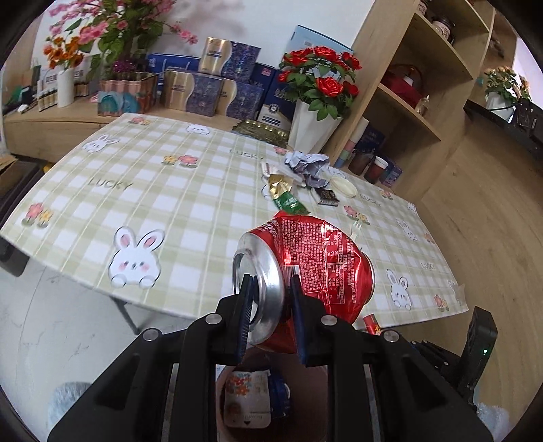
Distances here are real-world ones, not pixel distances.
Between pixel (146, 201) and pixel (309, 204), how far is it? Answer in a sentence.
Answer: The distance is about 33.1 cm.
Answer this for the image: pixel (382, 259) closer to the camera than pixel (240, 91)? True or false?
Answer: True.
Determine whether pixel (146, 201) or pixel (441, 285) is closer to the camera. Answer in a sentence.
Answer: It's pixel (146, 201).
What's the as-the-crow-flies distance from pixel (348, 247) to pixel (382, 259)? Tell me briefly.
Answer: roughly 35.6 cm
